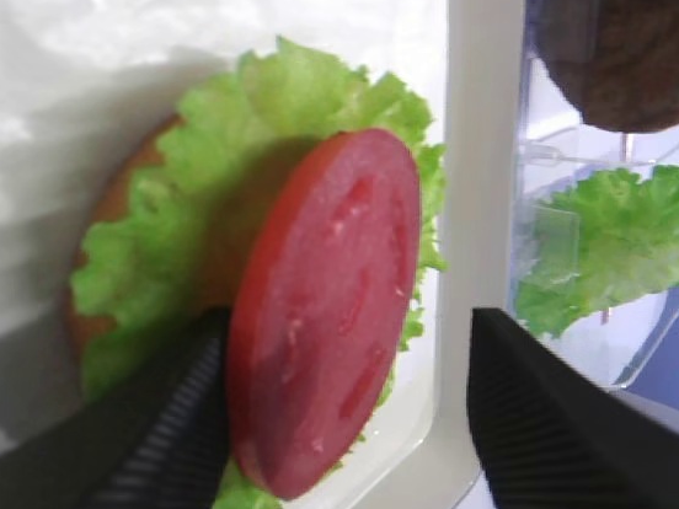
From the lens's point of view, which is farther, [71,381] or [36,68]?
[71,381]

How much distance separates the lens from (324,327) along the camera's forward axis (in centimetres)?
13.0

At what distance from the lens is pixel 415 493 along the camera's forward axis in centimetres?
24.0

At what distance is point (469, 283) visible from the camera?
0.239 m

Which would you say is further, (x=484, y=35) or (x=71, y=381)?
(x=484, y=35)

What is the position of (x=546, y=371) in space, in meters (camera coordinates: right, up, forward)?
(0.031, -0.017, 0.091)

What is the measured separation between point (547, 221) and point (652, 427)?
214 mm

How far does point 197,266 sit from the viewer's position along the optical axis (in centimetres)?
12.1

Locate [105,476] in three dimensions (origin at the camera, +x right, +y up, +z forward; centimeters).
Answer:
(-2.4, -2.3, 6.5)

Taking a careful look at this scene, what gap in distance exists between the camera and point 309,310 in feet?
0.400

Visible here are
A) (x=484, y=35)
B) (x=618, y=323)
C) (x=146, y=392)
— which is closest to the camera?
(x=146, y=392)

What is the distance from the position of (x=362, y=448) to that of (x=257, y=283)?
134 millimetres

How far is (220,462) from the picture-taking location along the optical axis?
10.9cm

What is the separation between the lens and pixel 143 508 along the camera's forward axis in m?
0.072

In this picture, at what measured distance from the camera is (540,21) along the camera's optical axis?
0.247 m

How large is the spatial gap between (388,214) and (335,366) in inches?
1.48

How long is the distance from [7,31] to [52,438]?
0.236 feet

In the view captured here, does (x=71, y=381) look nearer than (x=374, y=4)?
Yes

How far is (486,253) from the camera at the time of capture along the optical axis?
9.14 inches

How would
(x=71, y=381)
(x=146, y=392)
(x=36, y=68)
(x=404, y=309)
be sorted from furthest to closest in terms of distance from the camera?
(x=404, y=309) → (x=71, y=381) → (x=36, y=68) → (x=146, y=392)

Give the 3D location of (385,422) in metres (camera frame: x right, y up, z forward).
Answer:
(0.017, -0.063, 0.233)

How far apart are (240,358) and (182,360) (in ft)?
0.054

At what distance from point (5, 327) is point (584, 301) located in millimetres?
248
